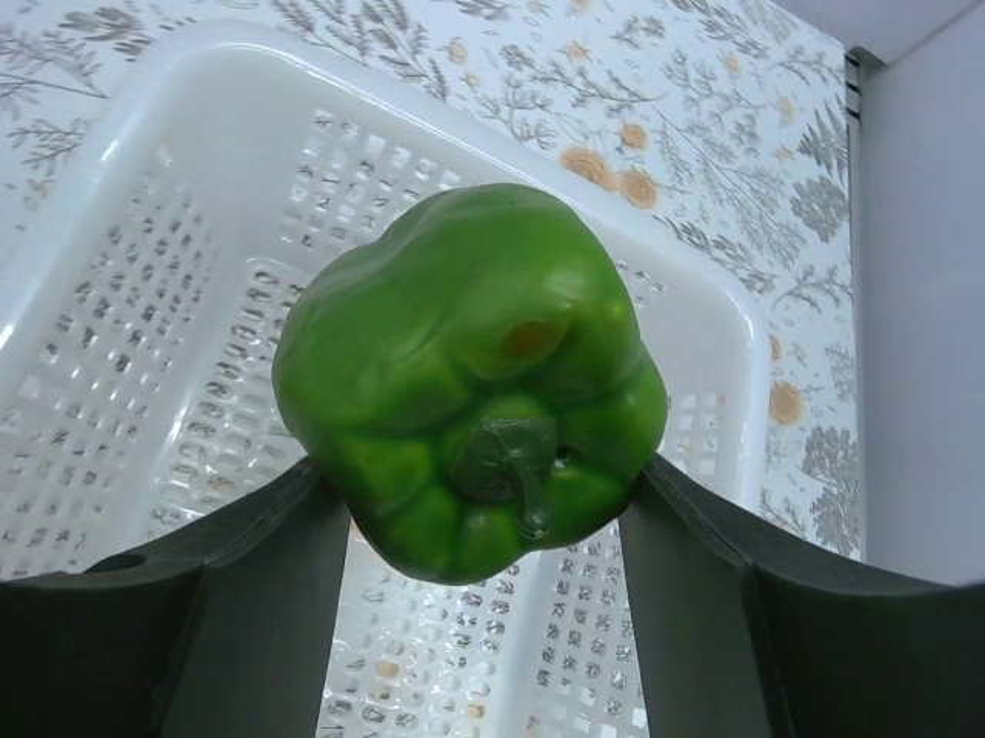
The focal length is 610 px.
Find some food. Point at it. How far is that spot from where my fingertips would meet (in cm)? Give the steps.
Where the fingertips would meet: pixel (487, 453), depth ≈ 14.9 cm
Food: pixel (470, 383), depth ≈ 10.4 cm
Ahead = object depth - fingertip depth = 10.4 - 14.9 = -4.5 cm
Right of the fingertips ≈ -0.3 cm
Down from the fingertips ≈ -1.8 cm
Total distance = sqrt(ahead^2 + right^2 + down^2) = sqrt((-4.5)^2 + (-0.3)^2 + (-1.8)^2) = 4.9 cm
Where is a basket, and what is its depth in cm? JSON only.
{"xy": [248, 154], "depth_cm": 23.3}
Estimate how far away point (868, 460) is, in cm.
45.3
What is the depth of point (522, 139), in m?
0.369
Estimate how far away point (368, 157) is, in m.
0.238
